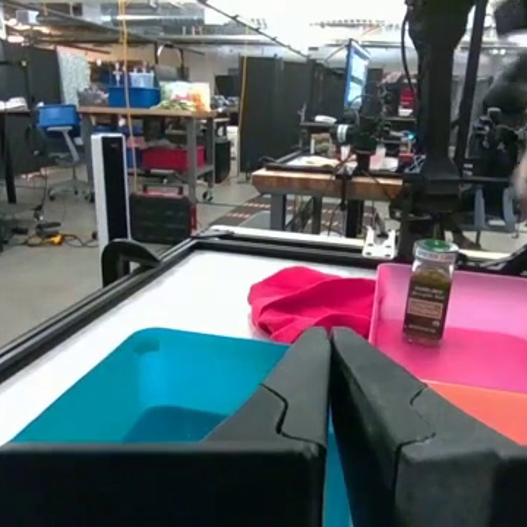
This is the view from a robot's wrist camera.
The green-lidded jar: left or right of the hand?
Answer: right
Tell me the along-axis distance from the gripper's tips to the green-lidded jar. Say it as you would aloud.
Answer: thirty-six centimetres
